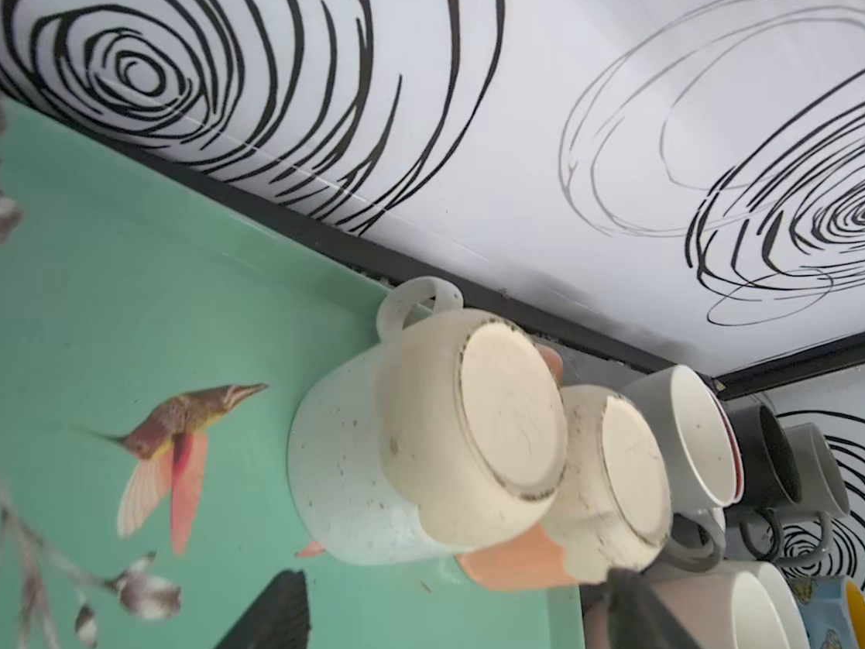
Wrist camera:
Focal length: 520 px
What is the forward (approach-axis) distance from the jaw tips to the speckled mug located at (355, 467), in meters?
=> 0.083 m
What is the forward (approach-axis) distance from the jaw tips to the green tray located at (82, 305), in meters?
=> 0.106 m
How far to the side of the end effector does the green tray located at (82, 305) lie, in meters?
=> 0.138 m left
